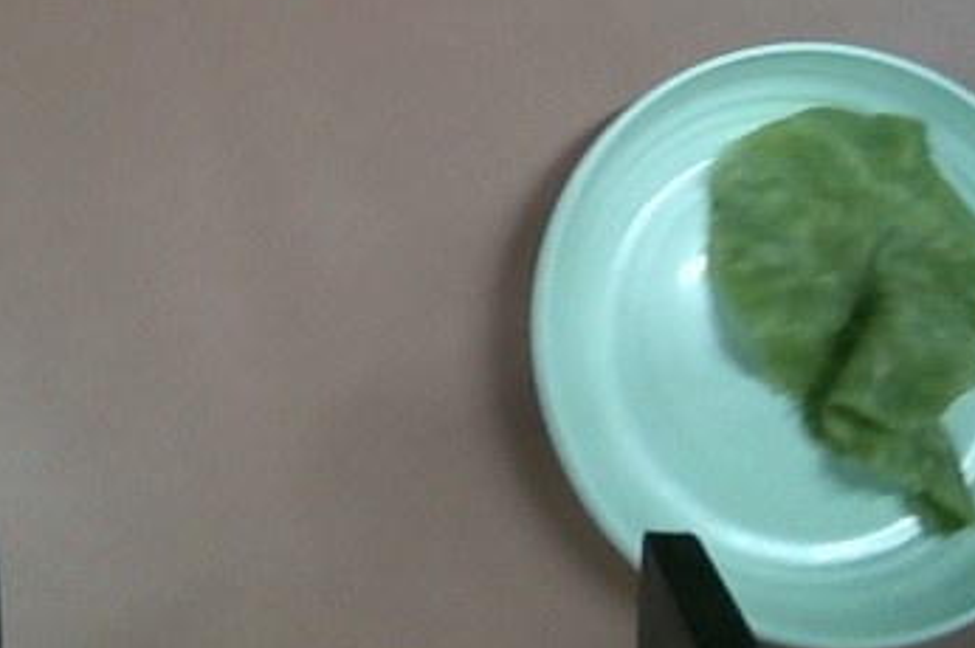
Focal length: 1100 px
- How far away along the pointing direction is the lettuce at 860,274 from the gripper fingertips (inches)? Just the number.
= 8.4
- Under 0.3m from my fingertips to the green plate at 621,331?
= Yes.
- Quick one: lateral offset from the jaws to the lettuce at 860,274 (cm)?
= 17.3 to the right
